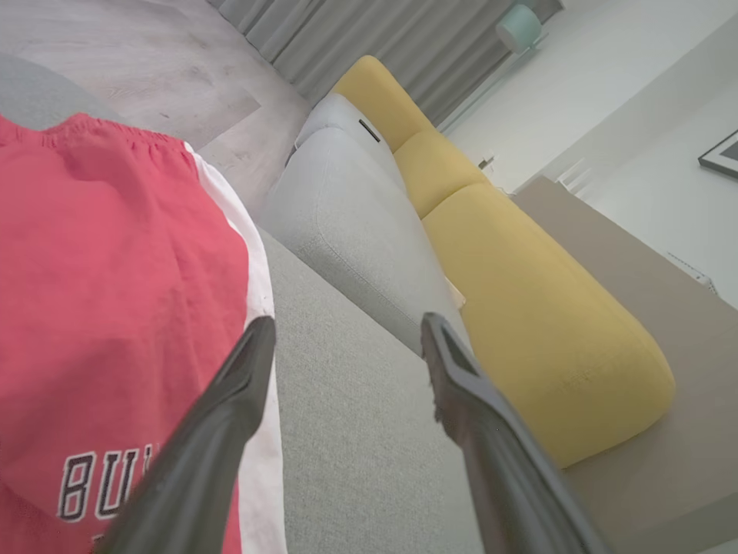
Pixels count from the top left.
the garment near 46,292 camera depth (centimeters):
12
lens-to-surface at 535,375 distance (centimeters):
85
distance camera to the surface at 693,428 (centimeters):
84
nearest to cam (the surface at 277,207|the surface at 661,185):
surface at 277,207
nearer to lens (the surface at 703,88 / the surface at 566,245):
surface at 566,245
